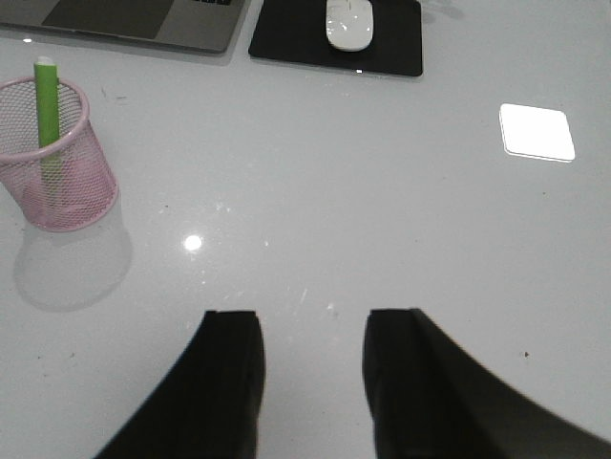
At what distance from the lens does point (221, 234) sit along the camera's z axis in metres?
0.417

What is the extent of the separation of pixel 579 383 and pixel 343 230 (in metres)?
0.217

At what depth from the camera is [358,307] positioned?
15.12 inches

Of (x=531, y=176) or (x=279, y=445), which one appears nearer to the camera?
(x=279, y=445)

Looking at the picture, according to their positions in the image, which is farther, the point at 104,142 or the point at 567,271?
the point at 104,142

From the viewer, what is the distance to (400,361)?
9.4 cm

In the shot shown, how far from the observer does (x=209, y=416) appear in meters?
0.076

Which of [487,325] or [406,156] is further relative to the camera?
[406,156]

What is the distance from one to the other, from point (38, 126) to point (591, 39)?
25.93 inches

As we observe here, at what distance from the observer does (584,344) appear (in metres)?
0.377

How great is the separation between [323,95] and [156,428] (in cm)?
49.1

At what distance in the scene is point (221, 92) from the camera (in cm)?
52.5

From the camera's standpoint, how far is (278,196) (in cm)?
44.5

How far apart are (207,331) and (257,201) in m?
0.341

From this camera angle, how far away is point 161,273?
0.392 metres

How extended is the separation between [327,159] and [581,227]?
0.811ft

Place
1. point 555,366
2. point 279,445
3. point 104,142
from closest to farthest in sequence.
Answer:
point 279,445, point 555,366, point 104,142

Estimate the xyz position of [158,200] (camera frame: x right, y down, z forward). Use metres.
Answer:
(-0.133, -0.017, 0.435)

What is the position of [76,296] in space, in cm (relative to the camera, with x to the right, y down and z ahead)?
(-17.9, 6.2, 37.7)

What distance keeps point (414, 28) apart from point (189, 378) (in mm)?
617

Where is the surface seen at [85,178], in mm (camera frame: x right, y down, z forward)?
(-175, -32, 381)

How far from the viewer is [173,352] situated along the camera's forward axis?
1.167 ft

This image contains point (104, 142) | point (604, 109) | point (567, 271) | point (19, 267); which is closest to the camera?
point (19, 267)
